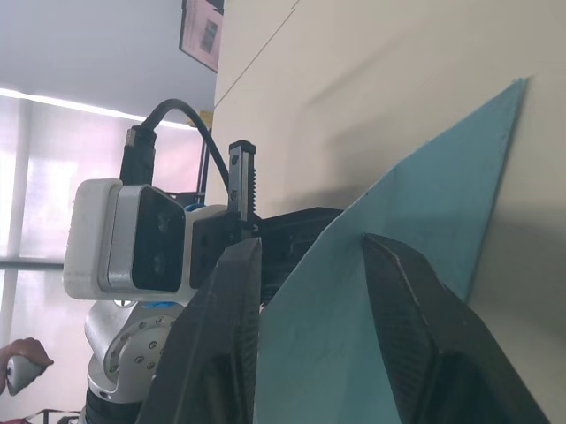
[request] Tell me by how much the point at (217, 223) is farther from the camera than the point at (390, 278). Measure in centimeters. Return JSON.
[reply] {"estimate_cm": 8.5}
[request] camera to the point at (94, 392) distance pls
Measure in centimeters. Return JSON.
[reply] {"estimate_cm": 25.2}
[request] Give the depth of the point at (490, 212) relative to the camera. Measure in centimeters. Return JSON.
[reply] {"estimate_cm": 10.5}
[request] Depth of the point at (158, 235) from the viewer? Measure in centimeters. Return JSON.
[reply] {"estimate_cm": 13.7}
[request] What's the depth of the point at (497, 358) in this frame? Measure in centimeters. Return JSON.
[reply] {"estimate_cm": 5.9}
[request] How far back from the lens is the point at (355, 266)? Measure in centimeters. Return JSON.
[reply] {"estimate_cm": 9.7}
